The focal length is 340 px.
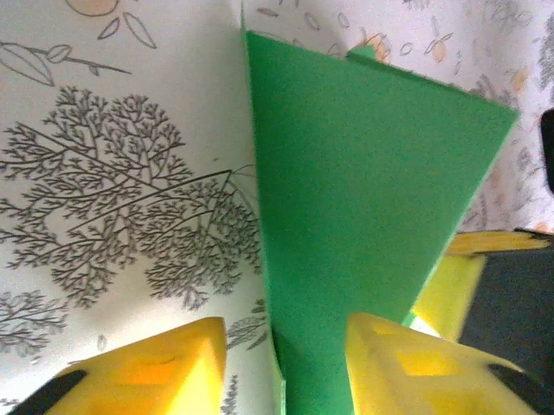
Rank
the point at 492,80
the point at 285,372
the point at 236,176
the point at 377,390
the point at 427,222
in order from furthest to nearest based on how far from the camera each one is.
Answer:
the point at 492,80
the point at 285,372
the point at 236,176
the point at 427,222
the point at 377,390

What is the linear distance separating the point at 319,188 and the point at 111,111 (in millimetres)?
62

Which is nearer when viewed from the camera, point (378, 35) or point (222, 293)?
point (222, 293)

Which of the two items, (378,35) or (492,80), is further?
(492,80)

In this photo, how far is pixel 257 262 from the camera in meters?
0.125

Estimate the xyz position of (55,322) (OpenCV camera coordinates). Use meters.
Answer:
(-0.061, 0.031, 0.091)

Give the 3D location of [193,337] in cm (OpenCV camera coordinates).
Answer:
(-2.0, 3.0, 7.8)

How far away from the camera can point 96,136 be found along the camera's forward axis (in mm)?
89

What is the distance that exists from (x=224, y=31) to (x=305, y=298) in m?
0.092

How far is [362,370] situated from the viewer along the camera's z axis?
0.078 meters

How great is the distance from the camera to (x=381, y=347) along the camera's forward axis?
0.071m

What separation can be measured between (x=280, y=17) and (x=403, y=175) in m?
0.070

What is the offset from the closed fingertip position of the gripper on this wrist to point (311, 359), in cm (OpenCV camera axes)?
(1.0, 2.3, 3.3)

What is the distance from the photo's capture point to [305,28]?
120mm

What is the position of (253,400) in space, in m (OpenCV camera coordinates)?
(-0.011, 0.077, 0.134)

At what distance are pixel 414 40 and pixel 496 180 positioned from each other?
0.392ft

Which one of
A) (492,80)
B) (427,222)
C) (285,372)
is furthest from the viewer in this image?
(492,80)

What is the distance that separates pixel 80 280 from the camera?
93mm

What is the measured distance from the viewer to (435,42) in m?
0.163

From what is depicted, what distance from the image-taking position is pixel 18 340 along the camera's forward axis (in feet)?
0.285

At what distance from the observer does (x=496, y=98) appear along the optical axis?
0.203 metres

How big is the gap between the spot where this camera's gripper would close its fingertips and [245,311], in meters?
0.035

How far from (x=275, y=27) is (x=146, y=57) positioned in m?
0.046

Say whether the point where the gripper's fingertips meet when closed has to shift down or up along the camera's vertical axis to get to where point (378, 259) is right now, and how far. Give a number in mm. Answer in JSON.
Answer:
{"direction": "up", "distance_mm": 19}

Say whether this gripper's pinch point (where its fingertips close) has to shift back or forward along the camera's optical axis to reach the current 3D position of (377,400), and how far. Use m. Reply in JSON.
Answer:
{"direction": "back", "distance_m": 0.028}
